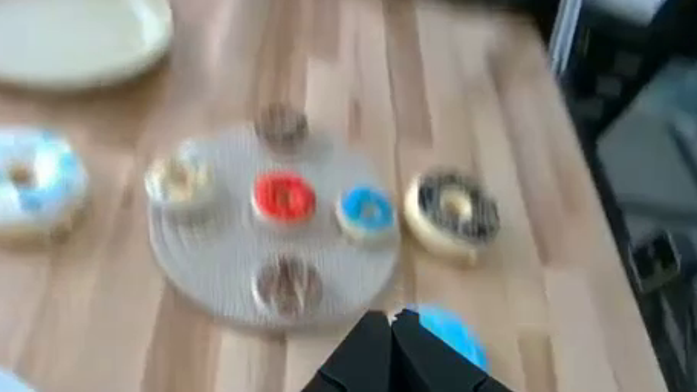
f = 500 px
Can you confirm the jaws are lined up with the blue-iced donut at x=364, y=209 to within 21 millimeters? no
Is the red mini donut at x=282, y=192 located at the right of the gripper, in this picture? no
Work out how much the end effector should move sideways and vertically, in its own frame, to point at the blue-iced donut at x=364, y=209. 1 millimeter right, 50 millimeters down
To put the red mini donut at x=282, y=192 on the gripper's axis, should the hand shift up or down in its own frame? down
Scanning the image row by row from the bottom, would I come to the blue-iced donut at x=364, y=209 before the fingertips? no
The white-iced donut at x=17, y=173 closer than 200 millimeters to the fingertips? no
